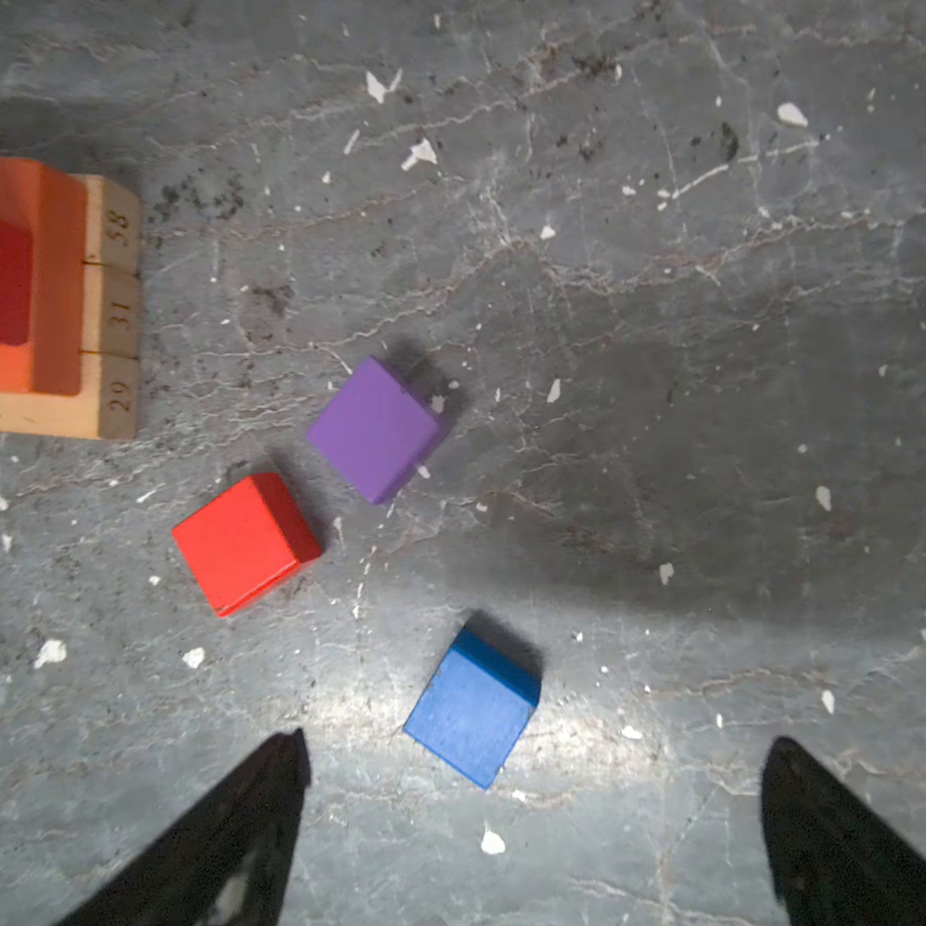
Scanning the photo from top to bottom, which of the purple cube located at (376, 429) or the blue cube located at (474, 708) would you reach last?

The blue cube.

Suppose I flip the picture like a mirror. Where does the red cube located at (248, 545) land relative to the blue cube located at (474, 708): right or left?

Right.

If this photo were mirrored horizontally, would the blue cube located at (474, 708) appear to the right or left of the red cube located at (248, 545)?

Left.

